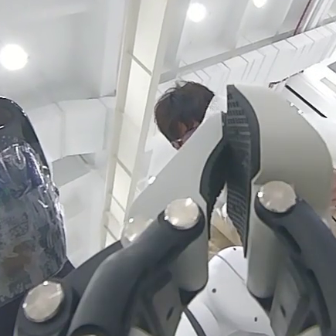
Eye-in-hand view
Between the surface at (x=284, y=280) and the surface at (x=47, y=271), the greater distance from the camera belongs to the surface at (x=47, y=271).
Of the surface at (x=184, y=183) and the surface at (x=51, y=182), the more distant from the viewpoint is the surface at (x=51, y=182).
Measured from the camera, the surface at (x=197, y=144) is 110 mm away.
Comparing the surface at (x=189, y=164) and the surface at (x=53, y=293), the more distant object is the surface at (x=189, y=164).
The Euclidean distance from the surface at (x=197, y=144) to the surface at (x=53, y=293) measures 50 mm.
